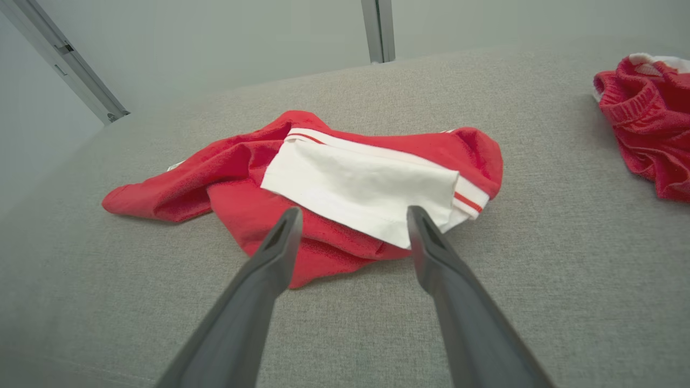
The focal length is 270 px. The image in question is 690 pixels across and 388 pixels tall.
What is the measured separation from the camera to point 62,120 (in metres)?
0.790

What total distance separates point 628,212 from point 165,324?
14.63 inches

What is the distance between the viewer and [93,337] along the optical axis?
0.763 ft

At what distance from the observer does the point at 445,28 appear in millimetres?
685

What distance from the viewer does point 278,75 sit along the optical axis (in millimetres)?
849

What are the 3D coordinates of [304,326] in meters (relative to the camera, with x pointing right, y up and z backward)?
(-0.029, -0.097, -0.194)

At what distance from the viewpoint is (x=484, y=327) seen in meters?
0.061

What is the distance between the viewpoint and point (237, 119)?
0.396 meters

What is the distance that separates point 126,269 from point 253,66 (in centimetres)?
76.0

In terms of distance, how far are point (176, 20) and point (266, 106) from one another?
64.6cm

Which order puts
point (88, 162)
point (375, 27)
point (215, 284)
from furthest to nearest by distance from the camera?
point (375, 27), point (88, 162), point (215, 284)

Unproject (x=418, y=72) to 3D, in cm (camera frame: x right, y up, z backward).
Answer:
(10.7, 17.7, -38.5)

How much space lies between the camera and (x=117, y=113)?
99.5cm

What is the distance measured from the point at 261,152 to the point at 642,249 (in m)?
0.298

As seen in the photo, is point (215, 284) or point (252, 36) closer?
point (215, 284)

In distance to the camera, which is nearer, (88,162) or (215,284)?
(215,284)

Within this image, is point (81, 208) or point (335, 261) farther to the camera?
point (81, 208)

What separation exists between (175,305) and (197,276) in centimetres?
2.8

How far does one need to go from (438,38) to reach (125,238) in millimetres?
795

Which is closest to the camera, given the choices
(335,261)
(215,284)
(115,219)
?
(335,261)

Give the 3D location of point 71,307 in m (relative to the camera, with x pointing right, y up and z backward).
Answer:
(-0.274, -0.114, -0.254)

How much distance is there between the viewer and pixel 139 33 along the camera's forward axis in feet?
2.636

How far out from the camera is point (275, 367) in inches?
7.36
